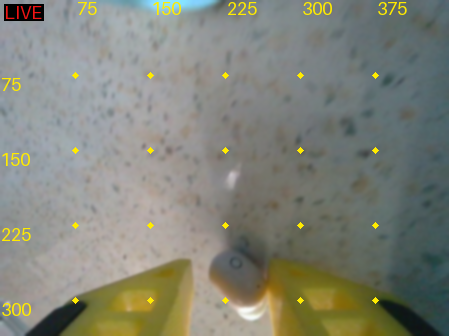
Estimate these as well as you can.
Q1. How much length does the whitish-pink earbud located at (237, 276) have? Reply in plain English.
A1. From one end to the other, the whitish-pink earbud located at (237, 276) is roughly 26 millimeters.

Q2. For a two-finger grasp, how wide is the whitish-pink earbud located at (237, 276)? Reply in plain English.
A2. The span of the whitish-pink earbud located at (237, 276) from edge to edge is 15 millimeters.

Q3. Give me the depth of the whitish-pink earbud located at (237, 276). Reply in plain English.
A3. Looking through the camera, the whitish-pink earbud located at (237, 276) is about 92 millimeters away.

